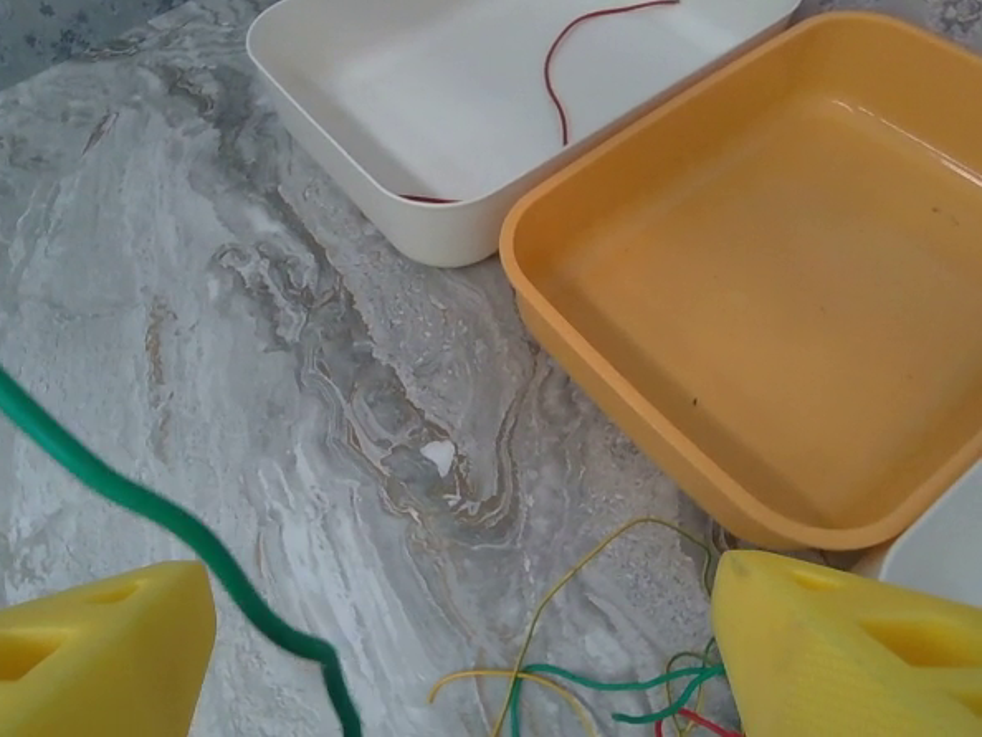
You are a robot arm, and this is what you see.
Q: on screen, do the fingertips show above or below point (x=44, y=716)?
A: Above
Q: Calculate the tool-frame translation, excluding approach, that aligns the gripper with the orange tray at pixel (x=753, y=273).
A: 19.4 centimetres to the right, 6.7 centimetres down
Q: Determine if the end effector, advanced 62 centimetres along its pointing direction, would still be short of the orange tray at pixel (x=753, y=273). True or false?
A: False
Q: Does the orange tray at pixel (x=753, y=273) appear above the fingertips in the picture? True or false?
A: True
